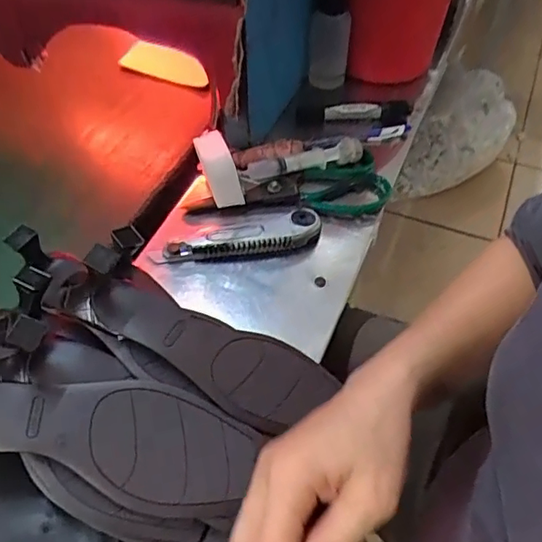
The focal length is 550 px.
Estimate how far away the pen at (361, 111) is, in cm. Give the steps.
Opposite edges: (323, 113), (411, 109)
Real size parallel to the image plane: about 10.3 cm
Size in the image = sqrt((411 - 323)^2 + (113 - 109)^2) = 88 px
Distance = focal length * real size / size in the image = 550 * 10.3 / 88 = 64.4 cm
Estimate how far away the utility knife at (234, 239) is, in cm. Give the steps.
Opposite edges: (151, 260), (321, 223)
Real size parallel to the image plane: about 16.3 cm
Size in the image = sqrt((321 - 151)^2 + (260 - 223)^2) = 174 px
Distance = focal length * real size / size in the image = 550 * 16.3 / 174 = 51.5 cm
